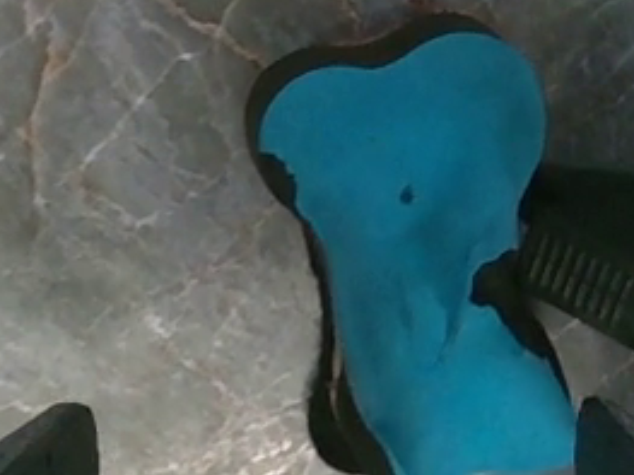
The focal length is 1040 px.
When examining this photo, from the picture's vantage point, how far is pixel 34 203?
0.152 meters

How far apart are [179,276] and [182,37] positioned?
3.7 centimetres

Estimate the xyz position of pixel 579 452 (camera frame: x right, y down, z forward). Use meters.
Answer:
(0.036, 0.030, 0.142)

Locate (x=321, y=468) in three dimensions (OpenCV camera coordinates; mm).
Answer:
(1, 41, 182)

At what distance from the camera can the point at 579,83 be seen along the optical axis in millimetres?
155

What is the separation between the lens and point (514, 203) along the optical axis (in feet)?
0.447

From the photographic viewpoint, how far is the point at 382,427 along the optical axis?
0.145 meters

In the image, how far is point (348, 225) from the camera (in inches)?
5.21

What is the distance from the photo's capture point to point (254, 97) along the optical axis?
0.138 m

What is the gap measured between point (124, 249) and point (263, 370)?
31 mm

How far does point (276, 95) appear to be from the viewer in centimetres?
13.0

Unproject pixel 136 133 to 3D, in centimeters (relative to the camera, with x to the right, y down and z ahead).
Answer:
(-2.5, -1.4, 14.9)

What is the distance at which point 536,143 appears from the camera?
13.4cm

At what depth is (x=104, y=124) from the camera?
148mm

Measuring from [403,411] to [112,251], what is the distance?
0.163ft
